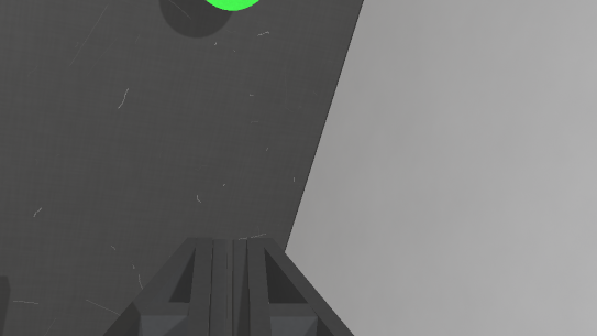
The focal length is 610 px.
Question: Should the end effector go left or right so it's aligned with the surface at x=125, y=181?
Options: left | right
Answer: left

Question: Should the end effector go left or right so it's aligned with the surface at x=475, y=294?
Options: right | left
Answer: right

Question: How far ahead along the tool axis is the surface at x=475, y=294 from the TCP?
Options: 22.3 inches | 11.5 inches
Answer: 11.5 inches

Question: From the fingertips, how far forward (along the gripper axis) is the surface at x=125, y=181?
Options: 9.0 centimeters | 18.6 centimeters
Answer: 18.6 centimeters

